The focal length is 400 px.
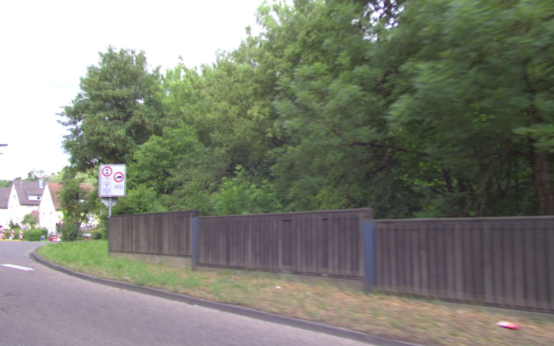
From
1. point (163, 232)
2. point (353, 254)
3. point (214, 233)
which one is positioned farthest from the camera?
point (163, 232)

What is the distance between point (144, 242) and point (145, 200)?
46.9 ft

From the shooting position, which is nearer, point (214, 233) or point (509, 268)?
point (509, 268)

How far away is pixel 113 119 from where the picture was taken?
29413 mm

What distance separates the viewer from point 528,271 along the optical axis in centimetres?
437

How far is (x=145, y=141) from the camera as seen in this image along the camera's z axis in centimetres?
2950

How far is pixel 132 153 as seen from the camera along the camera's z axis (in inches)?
1103

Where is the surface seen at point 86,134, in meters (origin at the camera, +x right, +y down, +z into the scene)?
(-13.51, -2.65, 27.36)

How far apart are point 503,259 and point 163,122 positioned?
28.6 meters

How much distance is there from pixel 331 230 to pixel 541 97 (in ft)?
11.9

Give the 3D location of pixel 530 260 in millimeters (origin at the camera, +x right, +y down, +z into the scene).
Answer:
(2678, 914, 4410)

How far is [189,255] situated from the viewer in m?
8.18

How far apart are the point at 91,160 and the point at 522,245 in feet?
94.3

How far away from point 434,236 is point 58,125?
107 ft

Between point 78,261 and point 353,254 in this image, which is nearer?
point 353,254

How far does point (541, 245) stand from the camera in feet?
14.2

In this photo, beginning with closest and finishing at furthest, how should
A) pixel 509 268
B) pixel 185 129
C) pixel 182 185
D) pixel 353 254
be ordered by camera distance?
pixel 509 268, pixel 353 254, pixel 182 185, pixel 185 129

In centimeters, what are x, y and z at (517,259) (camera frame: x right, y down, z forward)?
(257, 91, 445)

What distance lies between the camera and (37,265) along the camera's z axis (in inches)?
392

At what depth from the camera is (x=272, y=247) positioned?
6668 millimetres

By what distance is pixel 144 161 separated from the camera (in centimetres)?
2759

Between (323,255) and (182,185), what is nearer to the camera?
(323,255)

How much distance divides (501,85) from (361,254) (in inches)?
131
